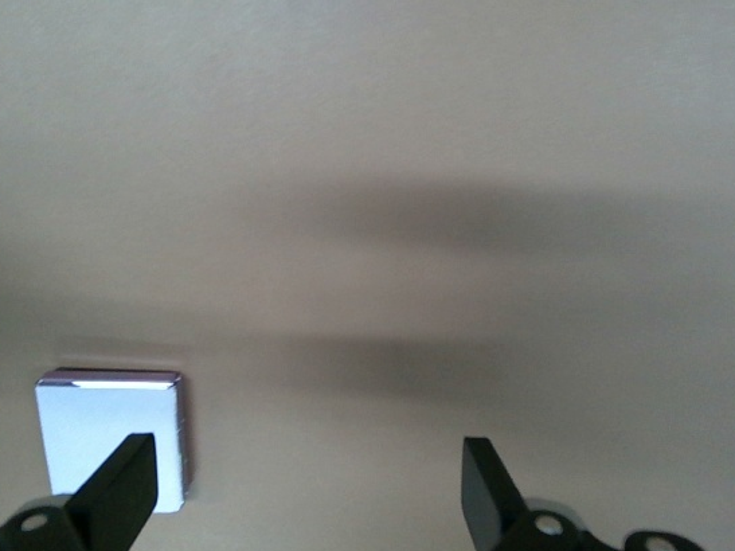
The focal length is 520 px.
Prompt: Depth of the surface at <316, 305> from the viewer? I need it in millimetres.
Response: 276 millimetres

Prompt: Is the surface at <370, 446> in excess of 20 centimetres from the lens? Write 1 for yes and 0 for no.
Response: 1

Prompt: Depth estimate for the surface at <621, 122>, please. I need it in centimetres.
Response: 25.0 centimetres

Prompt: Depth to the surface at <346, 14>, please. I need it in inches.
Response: 9.1 inches

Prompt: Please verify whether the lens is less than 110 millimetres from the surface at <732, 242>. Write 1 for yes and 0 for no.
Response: 0

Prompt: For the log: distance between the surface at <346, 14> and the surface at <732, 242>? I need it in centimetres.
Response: 22.5 centimetres

